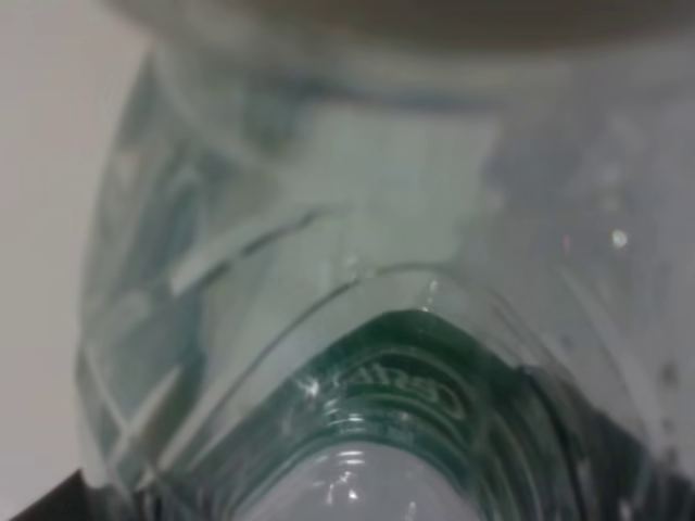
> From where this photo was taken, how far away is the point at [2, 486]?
Somewhere near 10.6 in.
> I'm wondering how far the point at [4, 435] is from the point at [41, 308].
About 2.1 in apart.
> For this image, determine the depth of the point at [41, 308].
Maybe 10.5 in.
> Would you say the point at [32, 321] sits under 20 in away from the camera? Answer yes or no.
yes
